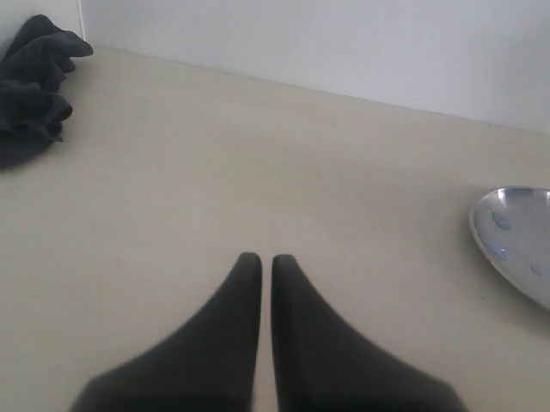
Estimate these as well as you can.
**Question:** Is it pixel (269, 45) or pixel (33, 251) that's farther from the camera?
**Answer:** pixel (269, 45)

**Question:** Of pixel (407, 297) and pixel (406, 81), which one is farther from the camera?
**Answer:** pixel (406, 81)

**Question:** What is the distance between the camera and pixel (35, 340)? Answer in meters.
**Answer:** 0.274

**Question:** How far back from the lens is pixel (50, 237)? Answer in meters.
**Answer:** 0.344

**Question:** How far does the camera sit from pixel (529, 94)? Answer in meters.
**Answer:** 0.600

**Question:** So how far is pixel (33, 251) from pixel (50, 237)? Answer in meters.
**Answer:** 0.018

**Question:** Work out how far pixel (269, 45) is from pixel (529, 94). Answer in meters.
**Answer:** 0.375

